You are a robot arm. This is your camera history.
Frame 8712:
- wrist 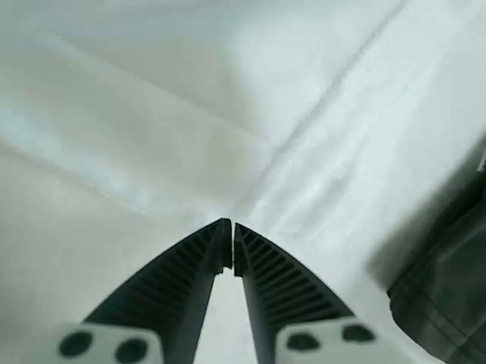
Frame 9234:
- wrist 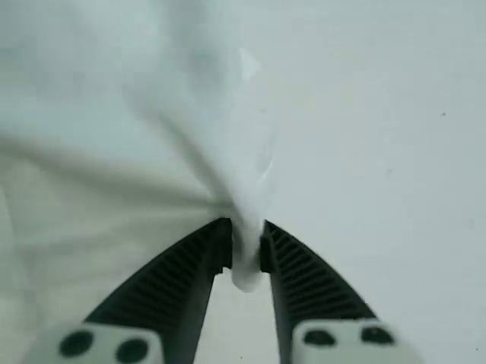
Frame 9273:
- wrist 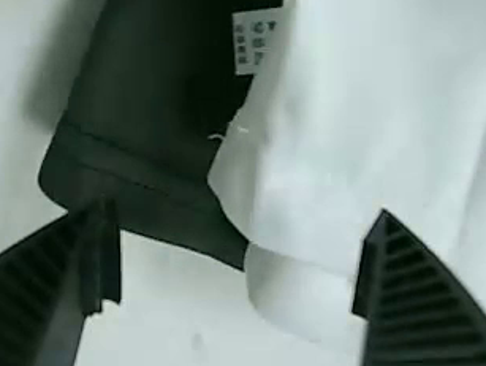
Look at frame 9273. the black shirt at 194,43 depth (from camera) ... 15 cm.
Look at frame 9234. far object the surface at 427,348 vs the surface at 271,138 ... The surface at 427,348.
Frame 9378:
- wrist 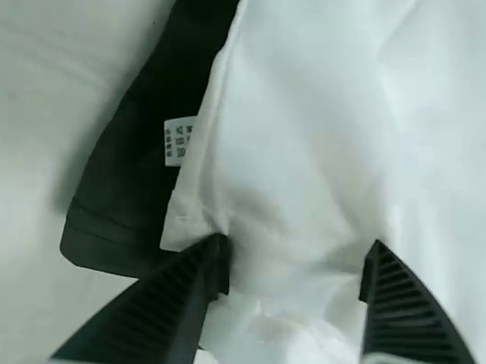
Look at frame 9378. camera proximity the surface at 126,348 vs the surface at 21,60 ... The surface at 126,348.
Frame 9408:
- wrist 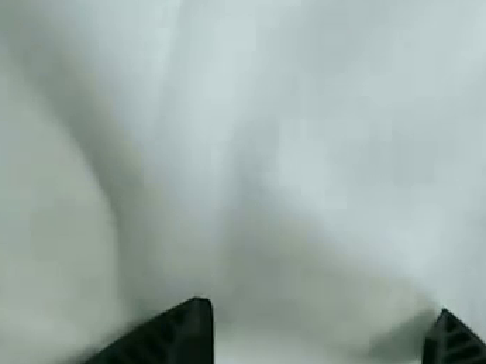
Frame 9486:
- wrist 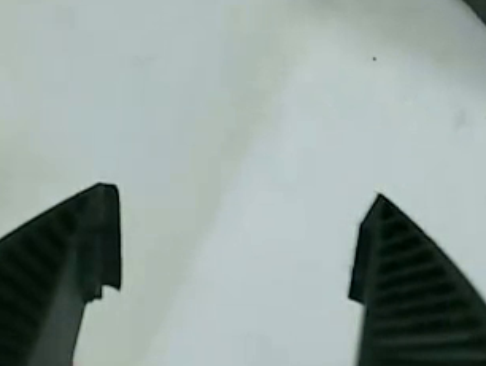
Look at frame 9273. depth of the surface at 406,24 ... 15 cm.
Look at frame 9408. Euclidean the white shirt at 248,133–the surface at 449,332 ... 6 cm.
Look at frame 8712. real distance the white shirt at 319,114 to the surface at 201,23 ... 6 cm.
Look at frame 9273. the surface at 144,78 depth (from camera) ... 15 cm.
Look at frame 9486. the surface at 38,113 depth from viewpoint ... 20 cm.
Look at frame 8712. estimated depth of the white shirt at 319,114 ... 15 cm.
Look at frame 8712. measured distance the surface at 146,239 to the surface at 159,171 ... 3 cm.
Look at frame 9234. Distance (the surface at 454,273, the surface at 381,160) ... 9 cm.
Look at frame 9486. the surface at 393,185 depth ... 23 cm.
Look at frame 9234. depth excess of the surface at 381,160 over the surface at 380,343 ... 11 cm.
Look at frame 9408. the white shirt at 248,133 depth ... 13 cm.
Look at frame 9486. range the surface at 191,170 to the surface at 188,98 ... 2 cm.
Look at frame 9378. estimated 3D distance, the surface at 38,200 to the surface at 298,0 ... 11 cm.
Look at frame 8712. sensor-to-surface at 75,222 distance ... 15 cm.
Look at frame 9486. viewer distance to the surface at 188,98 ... 20 cm.
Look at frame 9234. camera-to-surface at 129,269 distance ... 17 cm.
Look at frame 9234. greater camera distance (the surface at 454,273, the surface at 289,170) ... The surface at 454,273.
